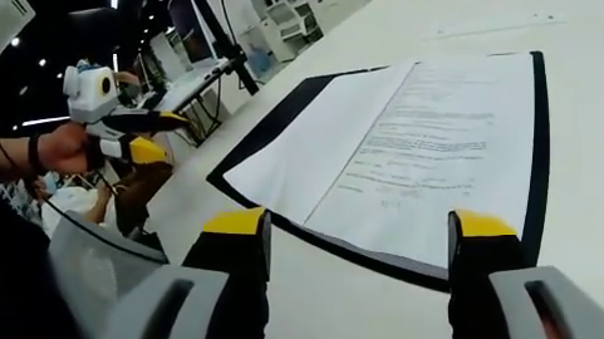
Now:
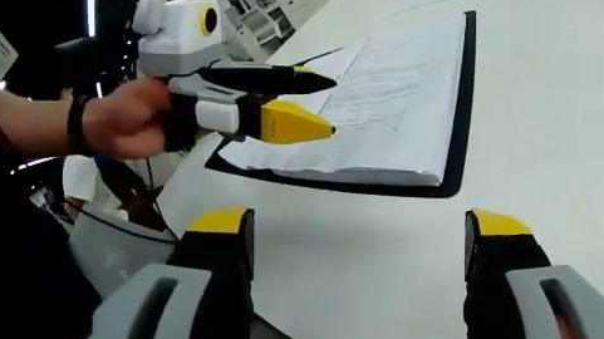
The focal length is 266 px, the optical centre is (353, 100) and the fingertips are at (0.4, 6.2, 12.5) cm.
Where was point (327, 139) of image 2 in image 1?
[363, 199]
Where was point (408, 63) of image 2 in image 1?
[470, 109]
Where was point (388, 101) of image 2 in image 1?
[447, 160]
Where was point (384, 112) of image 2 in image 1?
[443, 177]
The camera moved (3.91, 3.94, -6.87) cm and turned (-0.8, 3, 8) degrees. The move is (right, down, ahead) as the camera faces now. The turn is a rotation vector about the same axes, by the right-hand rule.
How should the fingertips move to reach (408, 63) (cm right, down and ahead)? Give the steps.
Match in image 1: (470, 109)
Lens distortion: too large to triangulate
Depth ≈ 34.2 cm
Right of the camera ≈ 7.2 cm
Down from the camera ≈ -4.9 cm
From the fingertips = (right, down, depth) - fingertips = (7.2, -4.9, 34.2) - (0.4, 6.2, 12.5) = (6.8, -11.1, 21.7) cm
Between the fingers? no
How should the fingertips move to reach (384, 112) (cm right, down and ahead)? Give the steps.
Match in image 1: (443, 177)
Lens distortion: too large to triangulate
Depth ≈ 28.3 cm
Right of the camera = (x - centre x) · depth / focal length = (384 - 353) · 28.3 / 266 = 3.3 cm
Down from the camera = (y - centre y) · depth / focal length = (112 - 100) · 28.3 / 266 = 1.3 cm
From the fingertips = (right, down, depth) - fingertips = (3.3, 1.3, 28.3) - (0.4, 6.2, 12.5) = (2.9, -4.9, 15.8) cm
Between the fingers? no
